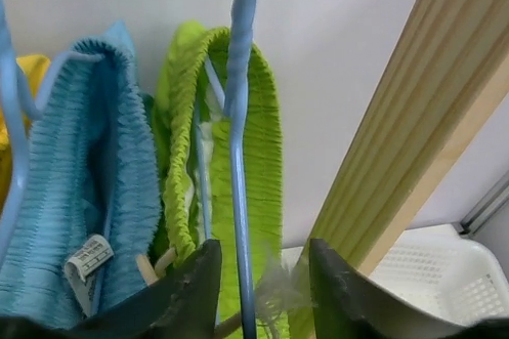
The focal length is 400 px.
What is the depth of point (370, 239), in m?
0.209
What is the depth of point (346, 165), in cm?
22.5
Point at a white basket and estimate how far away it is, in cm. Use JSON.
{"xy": [446, 274], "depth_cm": 65.9}
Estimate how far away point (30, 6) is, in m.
0.291
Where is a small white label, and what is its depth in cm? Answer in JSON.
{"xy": [95, 253], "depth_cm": 18.2}
